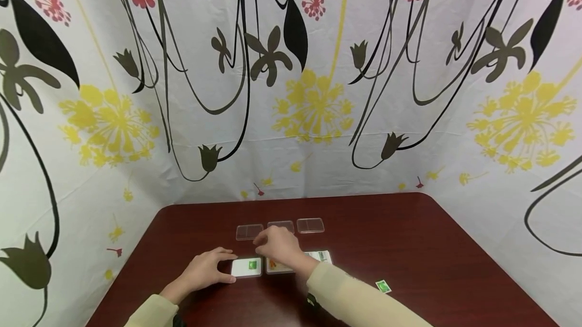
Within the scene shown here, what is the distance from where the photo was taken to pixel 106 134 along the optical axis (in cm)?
54.9

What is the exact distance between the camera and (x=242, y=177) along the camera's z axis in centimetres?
78.2

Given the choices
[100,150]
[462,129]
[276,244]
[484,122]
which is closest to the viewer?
[276,244]

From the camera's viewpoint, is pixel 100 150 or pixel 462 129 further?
pixel 462 129

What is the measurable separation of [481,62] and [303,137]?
514mm

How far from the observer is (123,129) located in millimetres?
571

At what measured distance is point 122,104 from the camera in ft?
1.846

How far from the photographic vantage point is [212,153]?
0.693 m

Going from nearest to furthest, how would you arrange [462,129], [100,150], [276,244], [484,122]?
[276,244], [100,150], [484,122], [462,129]

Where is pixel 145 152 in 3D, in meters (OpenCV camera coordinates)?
(-0.421, -0.035, 0.650)

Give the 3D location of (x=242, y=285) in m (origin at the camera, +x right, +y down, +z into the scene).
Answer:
(-0.120, 0.335, 0.560)

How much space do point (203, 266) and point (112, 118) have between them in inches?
17.49

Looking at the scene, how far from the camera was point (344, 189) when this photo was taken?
86.0 centimetres

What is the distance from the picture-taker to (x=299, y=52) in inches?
22.62

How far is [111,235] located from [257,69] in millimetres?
606

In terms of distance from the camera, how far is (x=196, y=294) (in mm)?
549

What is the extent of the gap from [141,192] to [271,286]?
19.53 inches

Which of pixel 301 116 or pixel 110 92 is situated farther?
pixel 301 116

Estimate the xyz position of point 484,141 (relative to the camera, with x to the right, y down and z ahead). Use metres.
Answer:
(0.536, -0.066, 0.648)

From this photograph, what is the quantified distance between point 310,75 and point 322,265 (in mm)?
508

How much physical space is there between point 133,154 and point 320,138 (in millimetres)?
543

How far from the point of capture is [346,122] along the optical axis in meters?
0.692

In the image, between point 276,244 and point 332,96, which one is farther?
point 332,96
